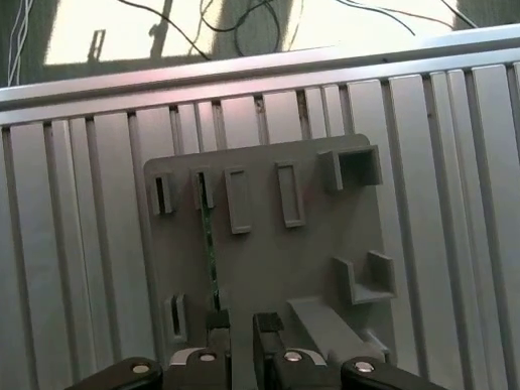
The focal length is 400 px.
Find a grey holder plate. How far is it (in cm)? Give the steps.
Pixel: (298, 261)
Endpoints: (154, 280), (382, 249)
Span in the image = sqrt((382 - 154)**2 + (280 - 249)**2) = 230 px
True span ~ 20.8 cm
Distance = focal length * true span / span in the image = 400 * 20.8 / 230 = 36.2 cm
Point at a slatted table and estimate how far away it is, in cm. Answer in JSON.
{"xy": [25, 230], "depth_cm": 37.0}
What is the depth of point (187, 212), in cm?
36.2
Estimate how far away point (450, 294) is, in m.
0.364
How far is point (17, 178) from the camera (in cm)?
37.2
